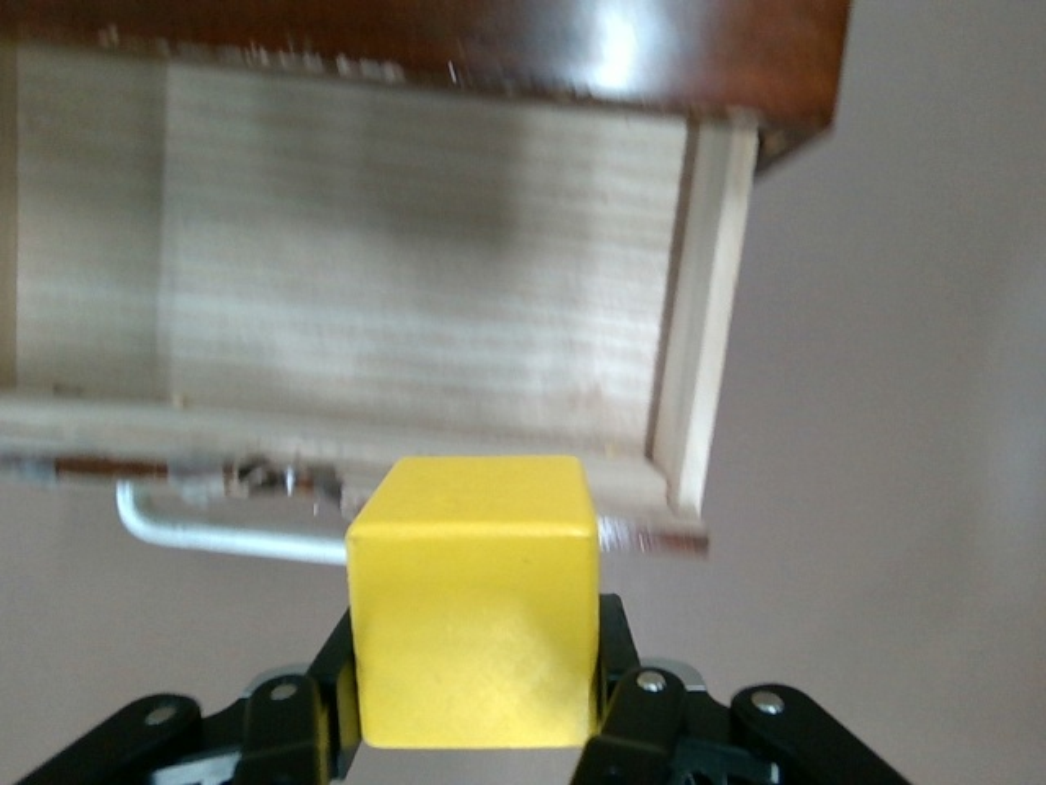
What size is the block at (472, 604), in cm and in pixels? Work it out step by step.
Real size ≈ 6.7 cm
Endpoints: (472, 458), (472, 748)
Size in pixels = 748 − 458 = 290 px
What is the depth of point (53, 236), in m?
0.284
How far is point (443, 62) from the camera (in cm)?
19.6
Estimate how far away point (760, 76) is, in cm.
20.2
